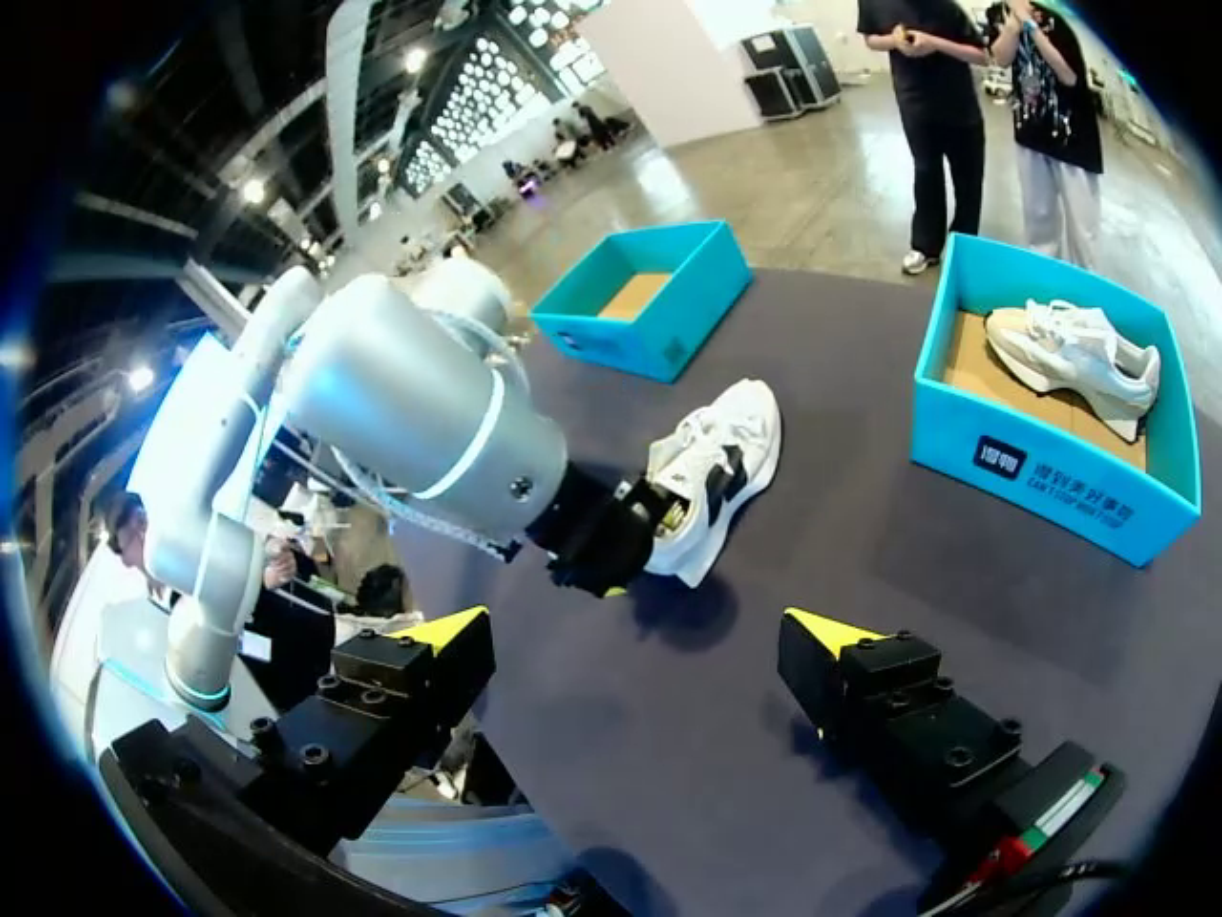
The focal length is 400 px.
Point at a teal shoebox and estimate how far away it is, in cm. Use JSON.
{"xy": [663, 297], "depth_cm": 59.2}
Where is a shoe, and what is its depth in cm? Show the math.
Pixel: (718, 459)
Opposite edges: (654, 441), (744, 504)
Size in pixels = sqrt((744 - 654)^2 + (504 - 441)^2) = 110 px
True size: about 13.2 cm
Distance = focal length * true size / size in pixels = 400 * 13.2 / 110 = 48.0 cm
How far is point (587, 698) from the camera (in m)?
0.455
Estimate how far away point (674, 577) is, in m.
0.489
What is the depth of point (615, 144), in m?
5.505
